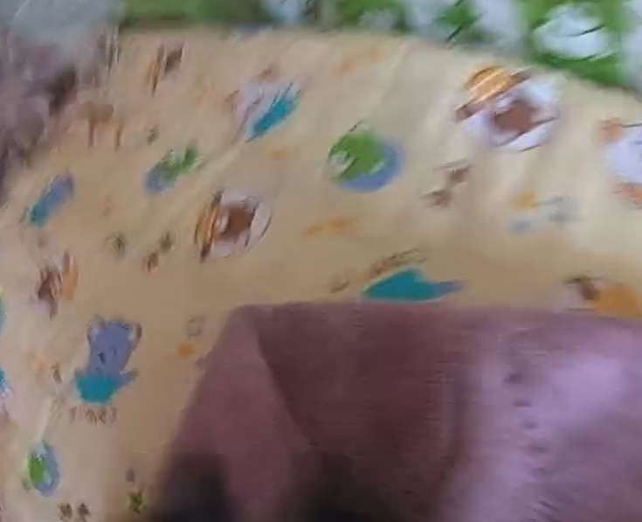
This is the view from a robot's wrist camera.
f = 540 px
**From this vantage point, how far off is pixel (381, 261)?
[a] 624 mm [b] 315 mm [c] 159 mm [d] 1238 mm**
c

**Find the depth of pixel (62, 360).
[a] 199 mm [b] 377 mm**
a

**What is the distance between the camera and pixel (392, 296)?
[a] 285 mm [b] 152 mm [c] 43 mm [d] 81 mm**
b

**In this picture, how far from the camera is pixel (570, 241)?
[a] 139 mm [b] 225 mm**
a

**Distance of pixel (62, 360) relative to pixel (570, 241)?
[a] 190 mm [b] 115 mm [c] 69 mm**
a

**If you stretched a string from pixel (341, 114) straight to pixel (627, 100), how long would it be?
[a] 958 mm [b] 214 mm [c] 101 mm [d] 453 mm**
c

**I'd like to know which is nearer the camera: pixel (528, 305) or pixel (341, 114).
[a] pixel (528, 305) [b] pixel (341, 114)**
a

